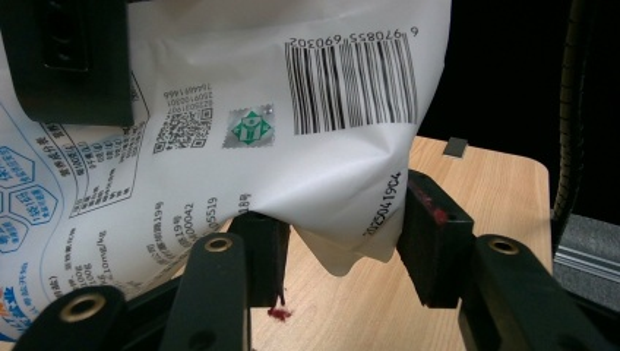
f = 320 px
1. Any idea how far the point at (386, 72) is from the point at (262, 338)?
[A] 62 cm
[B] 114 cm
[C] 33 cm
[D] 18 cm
D
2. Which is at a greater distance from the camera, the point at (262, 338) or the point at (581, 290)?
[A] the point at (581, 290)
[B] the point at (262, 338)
A
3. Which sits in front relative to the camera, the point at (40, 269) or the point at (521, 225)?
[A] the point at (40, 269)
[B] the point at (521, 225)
A
